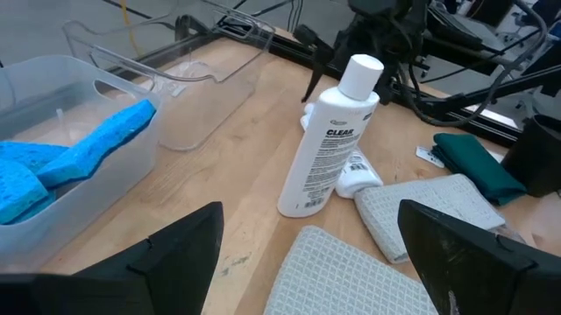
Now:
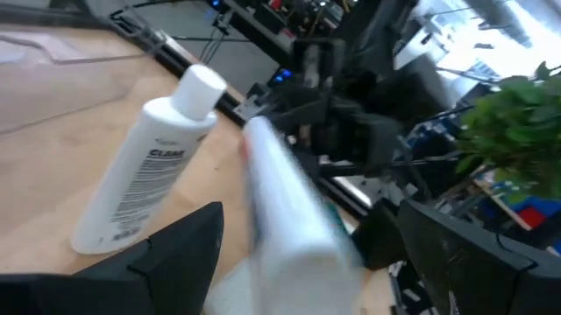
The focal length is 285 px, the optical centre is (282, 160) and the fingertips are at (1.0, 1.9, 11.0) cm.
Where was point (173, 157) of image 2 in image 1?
[344, 136]
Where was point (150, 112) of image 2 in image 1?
[324, 100]
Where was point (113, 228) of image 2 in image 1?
[305, 197]
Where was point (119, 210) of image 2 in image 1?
[307, 182]
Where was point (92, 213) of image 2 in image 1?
[287, 187]
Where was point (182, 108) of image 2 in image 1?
[350, 92]
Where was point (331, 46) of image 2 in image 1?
out of view
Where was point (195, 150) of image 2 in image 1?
[363, 127]
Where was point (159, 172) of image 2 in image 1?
[334, 149]
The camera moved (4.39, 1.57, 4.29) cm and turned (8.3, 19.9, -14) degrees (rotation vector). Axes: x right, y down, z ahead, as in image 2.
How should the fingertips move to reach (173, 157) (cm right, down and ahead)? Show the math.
Match in image 1: (344, 136)
Lens distortion: small
Corrected for the turn = (344, 136) rotated by (-8.3, -19.9, 14) degrees = (243, 181)
Shift in x = 243 − 173 = 70 px
Pixels from centre = 243 − 282 = -39 px
Depth = (focal length × move right − pixels from centre × move ahead) ÷ shift = (285 × 4.39 − (-39) × 4.29) ÷ 70 = (1251.15 − (-167.31)) ÷ 70 = 1418.46 ÷ 70 = 20.3 cm
Right of the camera = (x − centre x) × depth ÷ focal length = (173 − 282) × 20.3 ÷ 285 = -7.8 cm
Down from the camera = (y − centre y) × depth ÷ focal length = (157 − 160) × 20.3 ÷ 285 = -0.2 cm
From the fingertips = (right, down, depth) − fingertips = (-7.8, -0.2, 20.3) − (1.0, 1.9, 11.0) = (-8.8, -2.1, 9.3) cm
Between the fingers? no
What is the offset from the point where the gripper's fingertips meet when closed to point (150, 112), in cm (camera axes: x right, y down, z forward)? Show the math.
Match in image 1: (324, 100)
Lens distortion: small
Corrected for the turn = (324, 100) rotated by (-8.3, -19.9, 14) degrees = (233, 142)
Shift in x = 233 − 150 = 83 px
Pixels from centre = 233 − 282 = -49 px
Depth = (focal length × move right − pixels from centre × move ahead) ÷ shift = (285 × 4.39 − (-49) × 4.29) ÷ 83 = (1251.15 − (-210.21)) ÷ 83 = 1461.36 ÷ 83 = 17.6 cm
Right of the camera ≈ -8.3 cm
Down from the camera ≈ -3.0 cm
From the fingertips = (right, down, depth) − fingertips = (-8.3, -3.0, 17.6) − (1.0, 1.9, 11.0) = (-9.3, -4.9, 6.6) cm
Between the fingers? no
